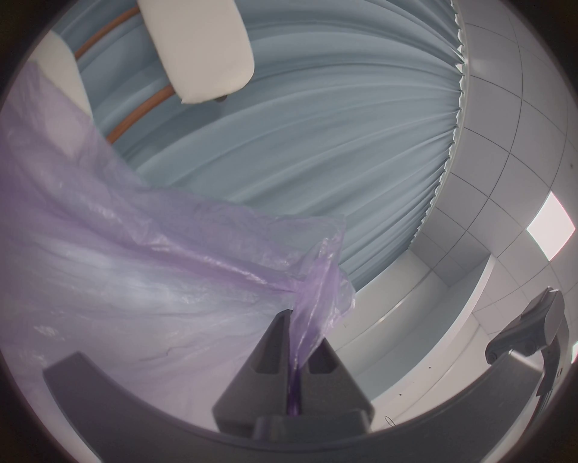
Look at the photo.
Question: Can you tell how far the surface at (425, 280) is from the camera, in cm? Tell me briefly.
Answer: Measured from the camera, the surface at (425, 280) is 200.5cm away.

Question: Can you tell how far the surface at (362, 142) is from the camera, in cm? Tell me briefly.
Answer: Measured from the camera, the surface at (362, 142) is 58.6cm away.

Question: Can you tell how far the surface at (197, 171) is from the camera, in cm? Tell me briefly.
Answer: Measured from the camera, the surface at (197, 171) is 42.8cm away.

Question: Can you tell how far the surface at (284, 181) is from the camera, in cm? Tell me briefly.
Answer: Measured from the camera, the surface at (284, 181) is 59.5cm away.

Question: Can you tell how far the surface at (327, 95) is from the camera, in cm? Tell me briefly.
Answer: Measured from the camera, the surface at (327, 95) is 39.1cm away.

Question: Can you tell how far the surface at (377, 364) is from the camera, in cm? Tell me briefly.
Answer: Measured from the camera, the surface at (377, 364) is 158.9cm away.

